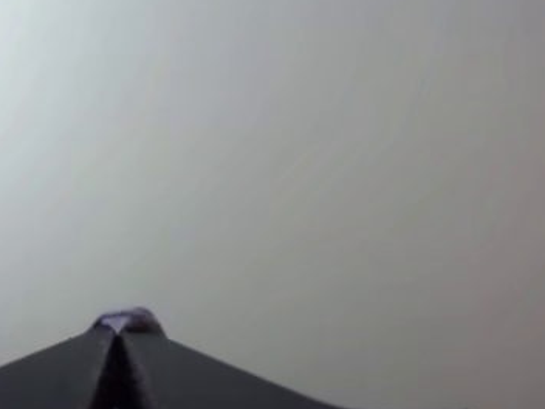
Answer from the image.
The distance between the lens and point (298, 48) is 80.1 centimetres.
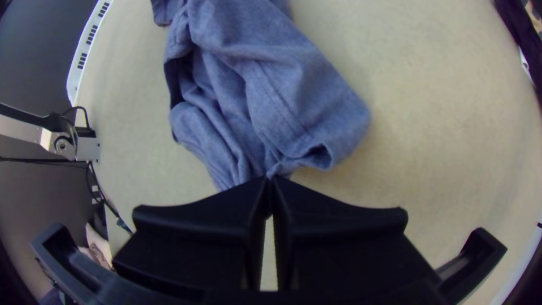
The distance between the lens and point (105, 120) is 29.2 centimetres.
